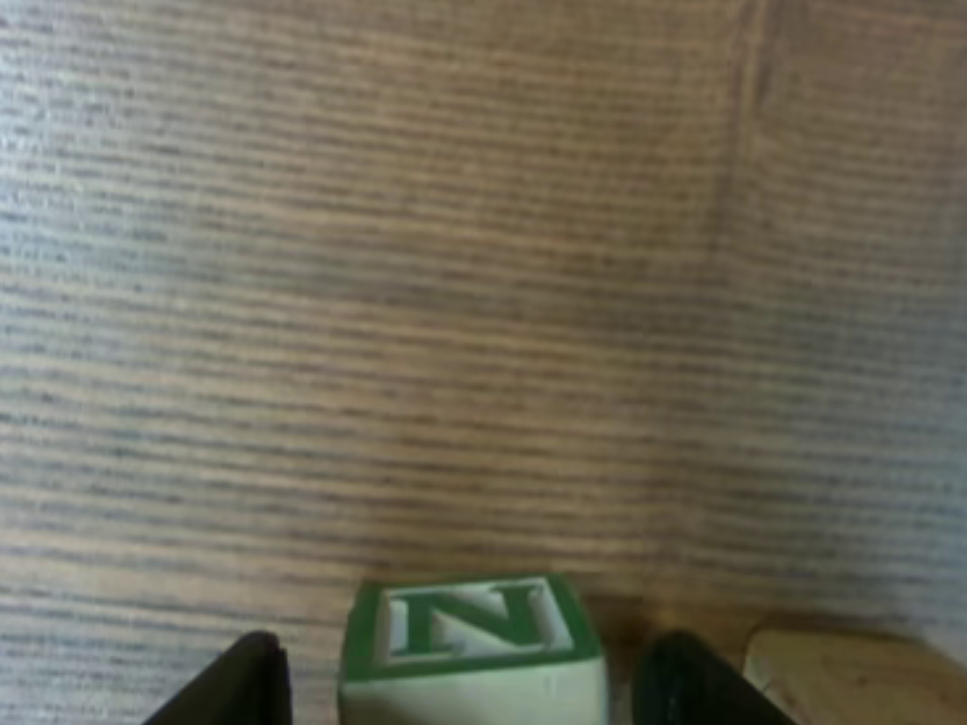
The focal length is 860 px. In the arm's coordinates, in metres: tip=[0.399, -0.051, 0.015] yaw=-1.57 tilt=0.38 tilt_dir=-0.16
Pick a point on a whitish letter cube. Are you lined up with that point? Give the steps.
Whitish letter cube: at (470, 673)
Going straight down, the gripper lands at: (469, 676)
Gap right in the image ≈ 0.000 m
Gap up in the image ≈ 0.003 m
Image right, in the arm's axes = (cos(yaw), sin(yaw)) = (cos(-1.57), sin(-1.57)) = (0.001, -1.000)
Image up, in the arm's axes = (-sin(yaw), cos(yaw)) = (1.000, 0.001)
Move = gap right × image right + gap up × image up = 0.000 × (0.001, -1.000) + 0.003 × (1.000, 0.001) = (0.003, 0.000) m
Goal = tip + move = (0.399, -0.051) + (0.003, 0.000) = (0.402, -0.051) m
Distance to move = √(0.003² + 0.000²) = 0.003 m
Lined up (within 0.02 m)? 0.003 < 0.02, so yes
